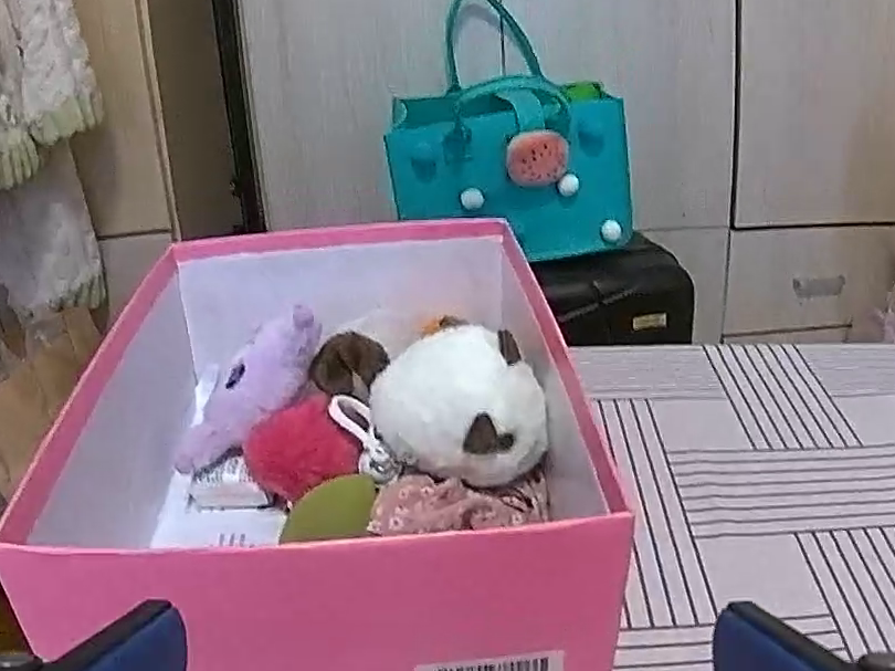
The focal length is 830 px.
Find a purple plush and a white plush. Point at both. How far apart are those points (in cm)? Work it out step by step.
Purple plush: pixel (265, 376), depth ≈ 40.7 cm
White plush: pixel (455, 406), depth ≈ 35.8 cm
Gap in the image plane ≈ 9.5 cm
Depth gap = 40.7 - 35.8 = 4.9 cm
Distance = √(gap in the image plane² + depth gap²) = √(9.5² + 4.9²) = 10.7 cm
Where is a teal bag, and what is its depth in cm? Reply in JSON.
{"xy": [523, 150], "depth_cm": 93.1}
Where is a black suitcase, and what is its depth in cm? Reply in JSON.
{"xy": [628, 295], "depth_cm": 101.9}
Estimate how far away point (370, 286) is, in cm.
49.1
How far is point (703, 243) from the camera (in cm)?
123.3
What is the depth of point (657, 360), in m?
0.55
